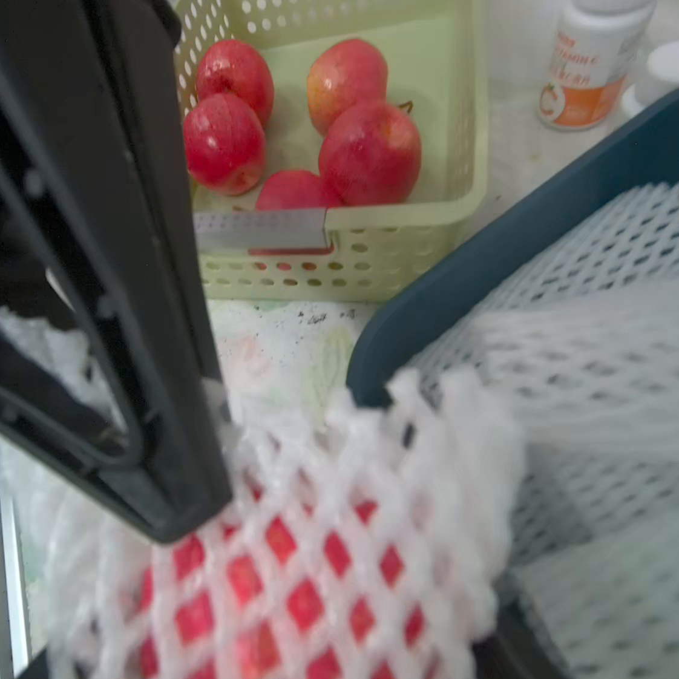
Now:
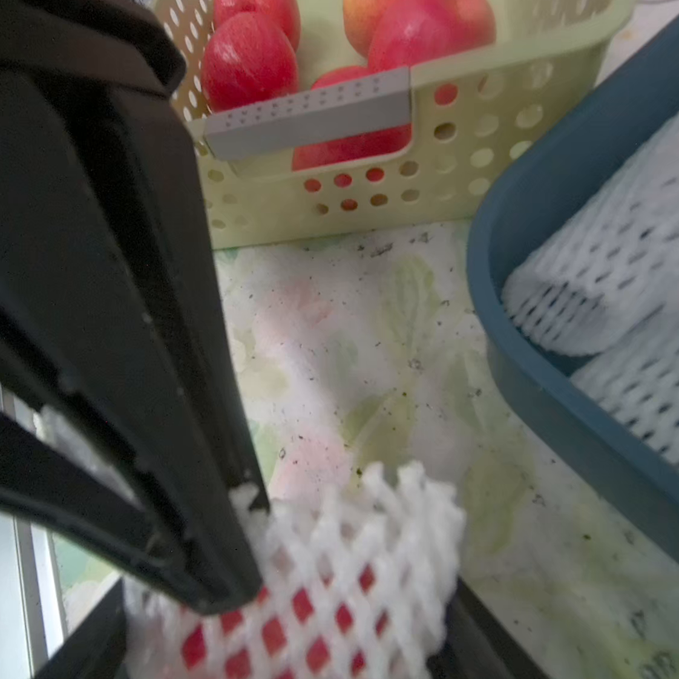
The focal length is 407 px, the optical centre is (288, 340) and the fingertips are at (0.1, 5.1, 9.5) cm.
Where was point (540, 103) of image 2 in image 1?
[428, 242]
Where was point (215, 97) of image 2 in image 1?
[192, 163]
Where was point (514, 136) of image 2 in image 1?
[413, 258]
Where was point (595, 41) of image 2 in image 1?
[454, 221]
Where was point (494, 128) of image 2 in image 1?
[397, 251]
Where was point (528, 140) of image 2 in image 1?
[422, 265]
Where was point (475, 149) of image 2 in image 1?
[385, 261]
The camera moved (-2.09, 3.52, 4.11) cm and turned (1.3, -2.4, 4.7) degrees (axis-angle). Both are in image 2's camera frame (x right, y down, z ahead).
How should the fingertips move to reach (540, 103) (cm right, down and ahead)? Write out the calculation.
In image 1: (428, 242)
Lens distortion: small
Without the rotation = (428, 242) rotated by (-1.3, 2.4, -4.7) degrees = (438, 238)
Disparity in y = 238 − 103 = 135 px
Pixels from centre = 238 − 340 = -102 px
Depth = (focal length × move down − pixels from centre × move ahead) / disparity = (407 × 3.52 − (-102) × 4.11) / 135 = (1432.64 − (-419.22)) / 135 = 1851.86 / 135 = 13.7 cm
Right of the camera ≈ 8.5 cm
Down from the camera ≈ -7.4 cm
Offset = (right, down, depth) − fingertips = (8.5, -7.4, 13.7) − (0.1, 5.1, 9.5) = (8.4, -12.5, 4.2) cm
Between the fingers? no
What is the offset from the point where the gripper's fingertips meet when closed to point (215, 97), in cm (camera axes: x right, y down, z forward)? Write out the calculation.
In image 1: (192, 163)
Lens distortion: small
Without the rotation = (192, 163) rotated by (-1.3, 2.4, -4.7) degrees = (197, 183)
Disparity in y = 183 − 97 = 86 px
Pixels from centre = 183 − 340 = -157 px
Depth = (focal length × move down − pixels from centre × move ahead) / disparity = (407 × 3.52 − (-157) × 4.11) / 86 = (1432.64 − (-645.27)) / 86 = 2077.91 / 86 = 24.2 cm
Right of the camera ≈ -4.4 cm
Down from the camera ≈ -13.5 cm
Offset = (right, down, depth) − fingertips = (-4.4, -13.5, 24.2) − (0.1, 5.1, 9.5) = (-4.5, -18.6, 14.7) cm
Between the fingers? no
